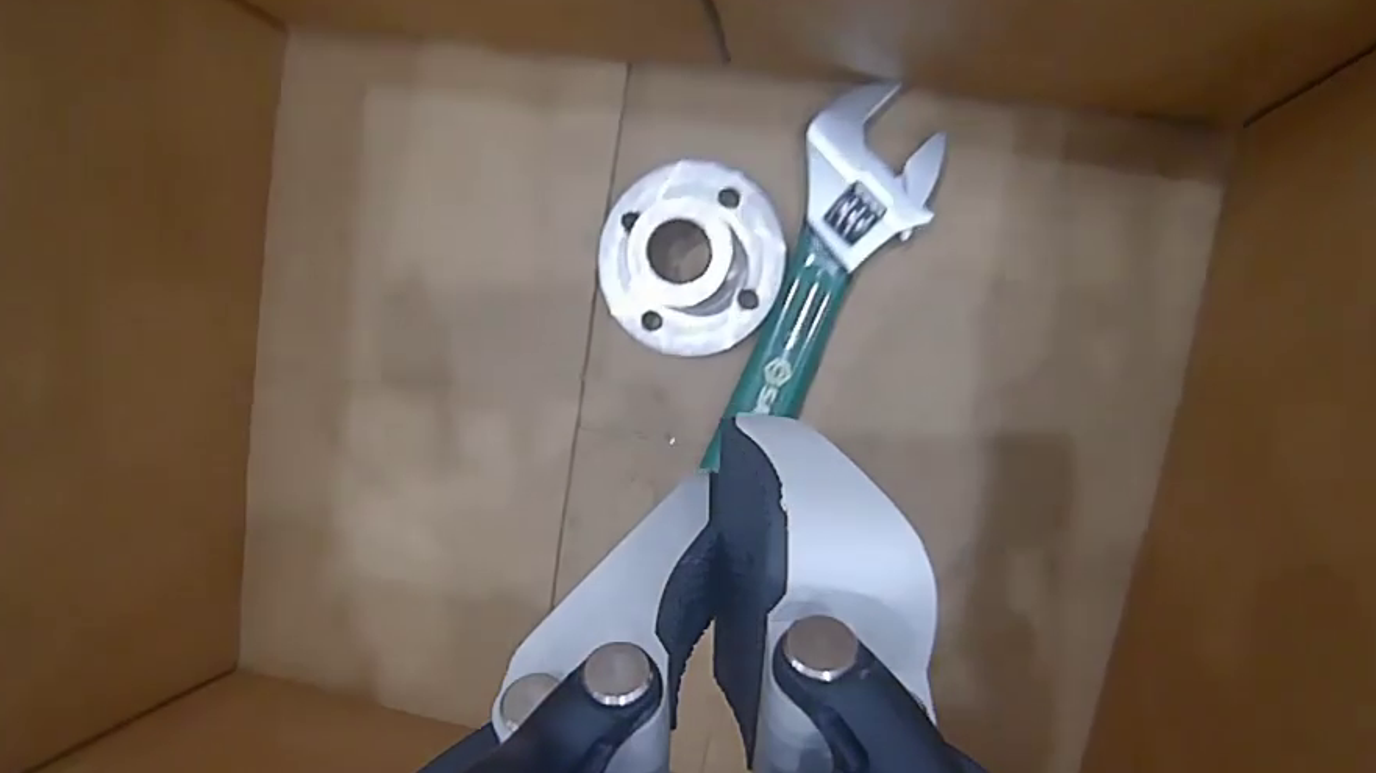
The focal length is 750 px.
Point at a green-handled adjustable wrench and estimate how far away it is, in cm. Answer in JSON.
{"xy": [862, 203], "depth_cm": 20.3}
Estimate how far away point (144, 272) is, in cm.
20.5
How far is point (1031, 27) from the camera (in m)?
0.162
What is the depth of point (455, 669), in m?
0.252
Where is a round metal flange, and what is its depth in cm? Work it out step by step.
Position in the image: (689, 255)
Opposite edges: (691, 160), (691, 355)
Apparent span = 355 − 160 = 195 px
True span ≈ 5.5 cm
Depth = focal length × true span ÷ apparent span = 750 × 5.5 ÷ 195 = 21.2 cm
